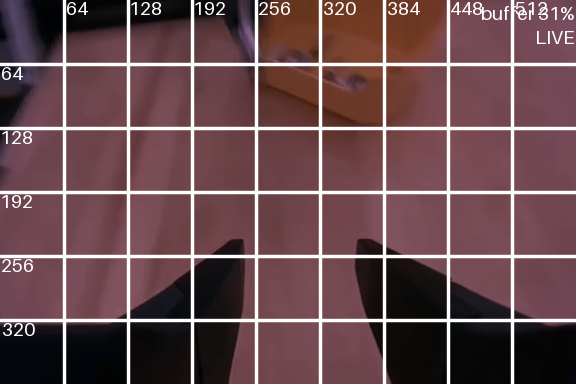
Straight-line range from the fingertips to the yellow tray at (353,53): 36.5 centimeters.
